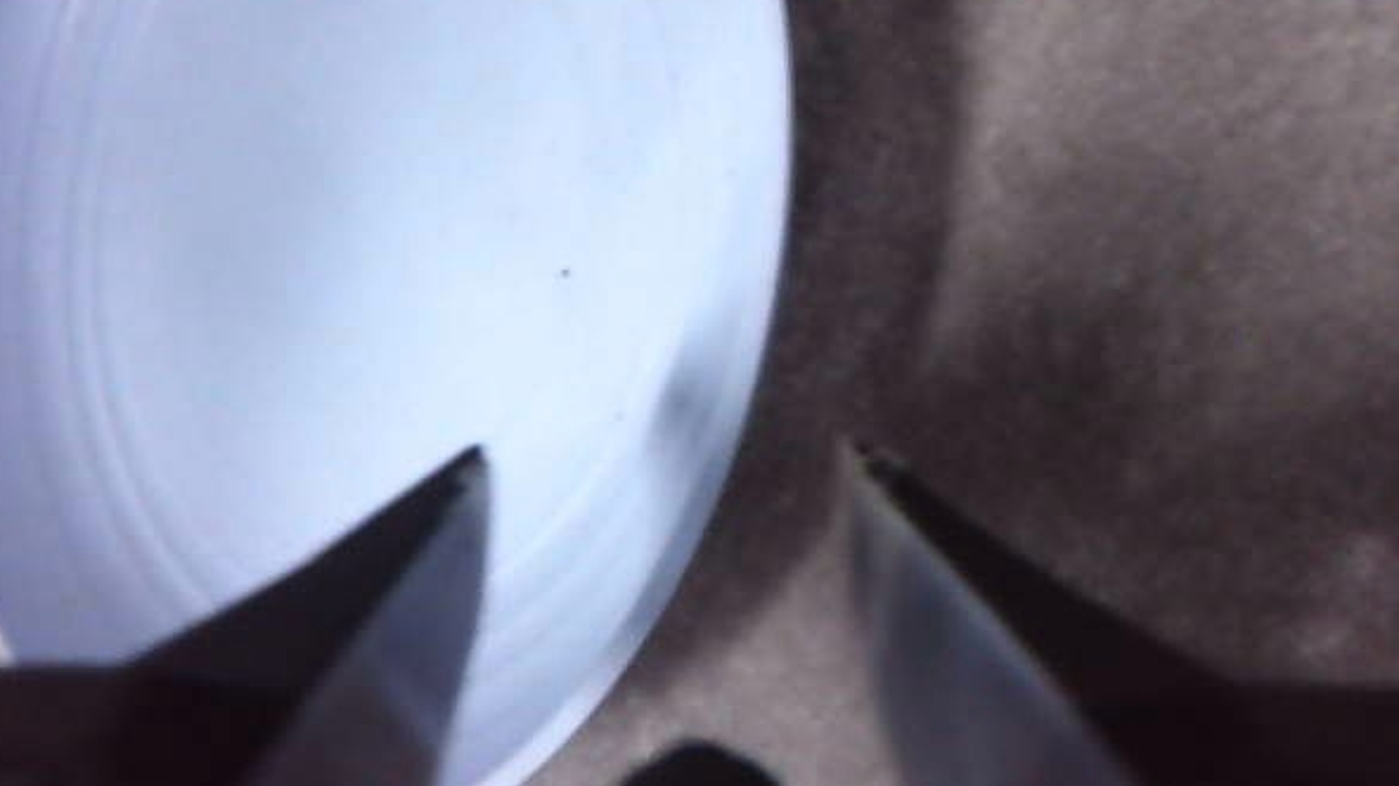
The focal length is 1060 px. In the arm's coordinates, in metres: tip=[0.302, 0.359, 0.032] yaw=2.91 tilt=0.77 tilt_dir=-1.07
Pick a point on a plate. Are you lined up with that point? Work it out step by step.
Plate: at (368, 129)
Going straight down, the gripper lands at: (691, 472)
Gap right in the picture ≈ -0.069 m
Gap up in the picture ≈ 0.058 m
Picture right, in the arm's axes = (cos(yaw), sin(yaw)) = (cos(2.91), sin(2.91)) = (-0.973, 0.230)
Picture up, in the arm's axes = (-sin(yaw), cos(yaw)) = (-0.230, -0.973)
Move = gap right * picture right + gap up * picture up = -0.069 * (-0.973, 0.230) + 0.058 * (-0.230, -0.973) = (0.054, -0.072) m
Target = tip + move = (0.302, 0.359) + (0.054, -0.072) = (0.356, 0.287) m
Distance to move = sqrt(0.054^2 + (-0.072)^2) = 0.090 m
Lined up (within 0.02 m)? 0.090 >= 0.02, so no
